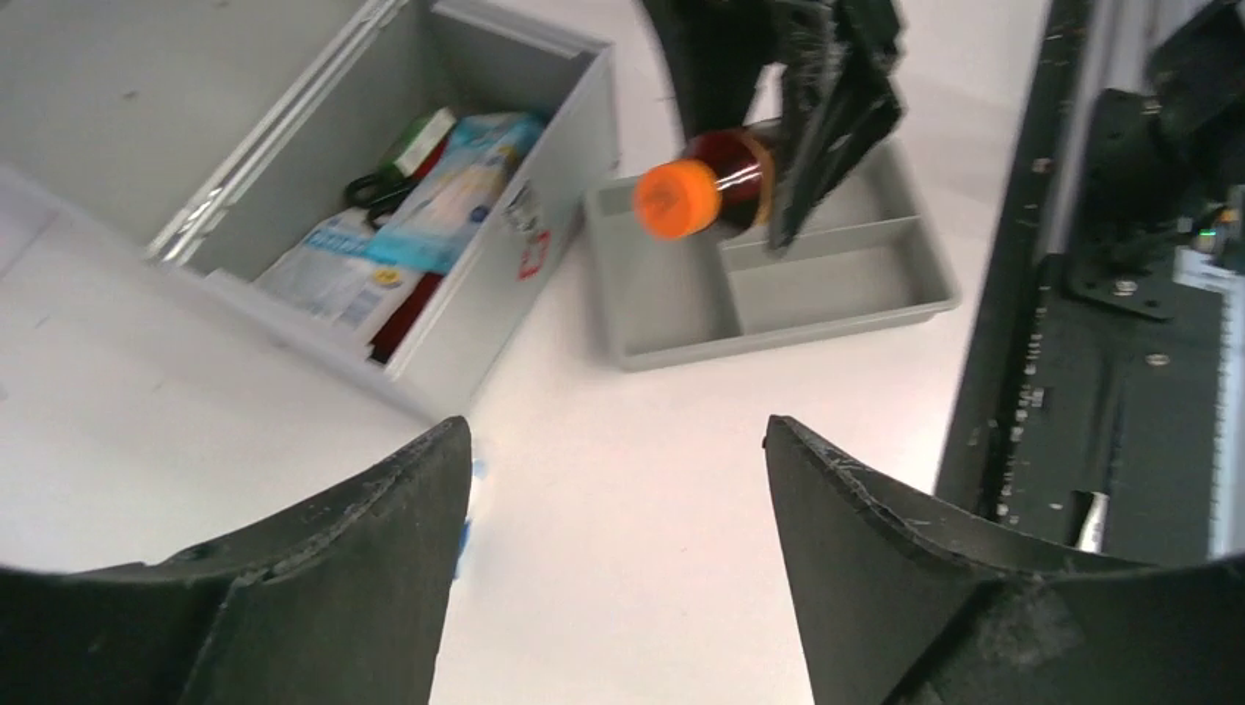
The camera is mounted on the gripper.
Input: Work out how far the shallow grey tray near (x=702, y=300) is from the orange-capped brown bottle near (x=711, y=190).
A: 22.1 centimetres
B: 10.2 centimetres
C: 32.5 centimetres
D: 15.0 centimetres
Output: A: 22.1 centimetres
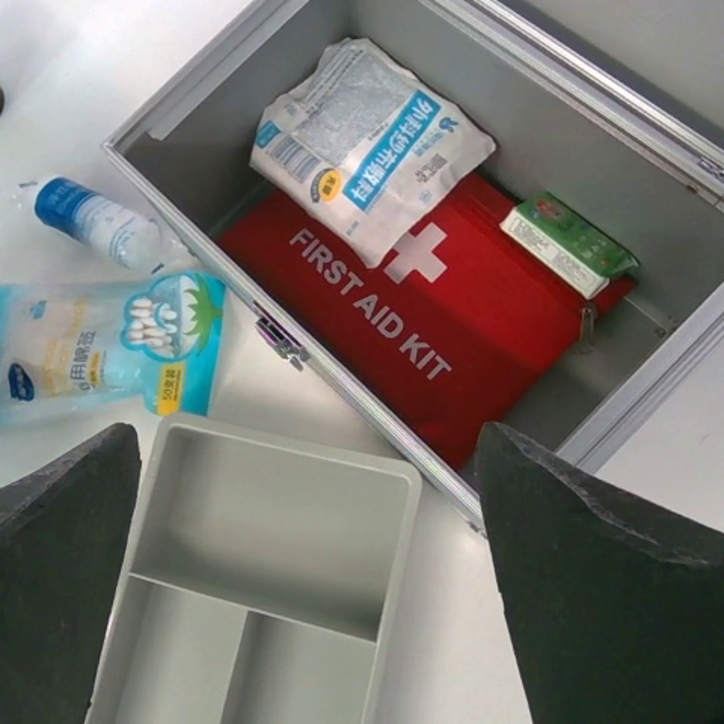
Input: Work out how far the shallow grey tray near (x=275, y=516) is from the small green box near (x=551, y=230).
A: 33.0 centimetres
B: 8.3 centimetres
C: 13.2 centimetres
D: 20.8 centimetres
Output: D: 20.8 centimetres
